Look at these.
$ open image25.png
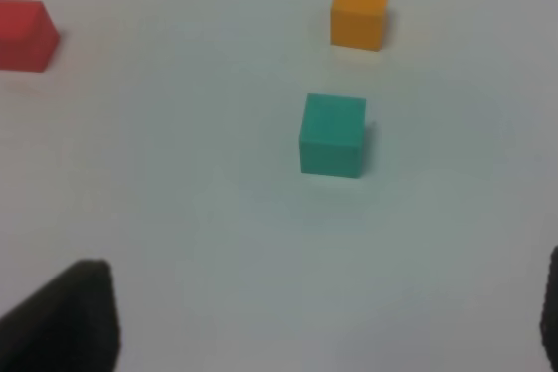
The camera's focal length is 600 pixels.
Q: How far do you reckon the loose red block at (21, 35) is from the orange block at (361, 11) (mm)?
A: Approx. 256 mm.
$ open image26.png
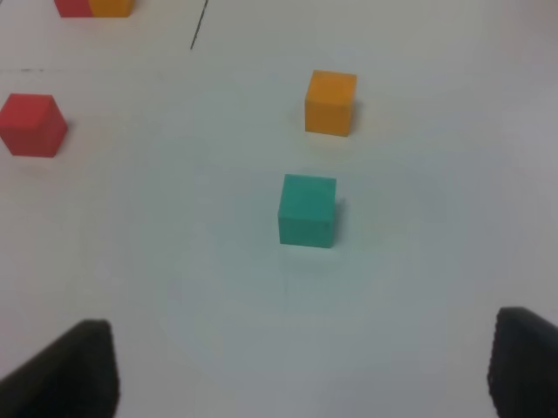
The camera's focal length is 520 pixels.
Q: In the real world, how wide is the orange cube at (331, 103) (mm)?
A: Approx. 42 mm.
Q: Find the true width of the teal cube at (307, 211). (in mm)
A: Approx. 42 mm.
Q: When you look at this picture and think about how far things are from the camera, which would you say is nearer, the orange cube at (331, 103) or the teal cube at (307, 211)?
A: The teal cube.
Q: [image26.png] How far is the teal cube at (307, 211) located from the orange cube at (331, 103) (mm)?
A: Approx. 119 mm.
